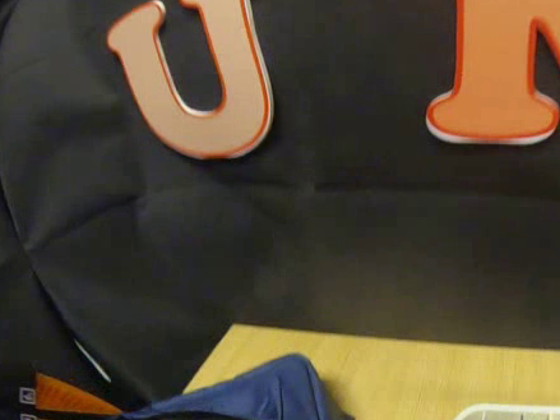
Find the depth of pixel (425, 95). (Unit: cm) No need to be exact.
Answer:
35 cm.
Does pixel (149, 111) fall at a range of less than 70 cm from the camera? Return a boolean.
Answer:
True
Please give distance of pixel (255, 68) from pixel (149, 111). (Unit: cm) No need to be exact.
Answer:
17 cm.
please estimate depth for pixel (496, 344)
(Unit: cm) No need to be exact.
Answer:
52 cm.
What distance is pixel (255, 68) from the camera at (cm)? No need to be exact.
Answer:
42 cm.
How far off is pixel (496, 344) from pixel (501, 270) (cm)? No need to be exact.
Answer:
19 cm.
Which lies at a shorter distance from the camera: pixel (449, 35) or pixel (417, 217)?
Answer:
Pixel (449, 35).
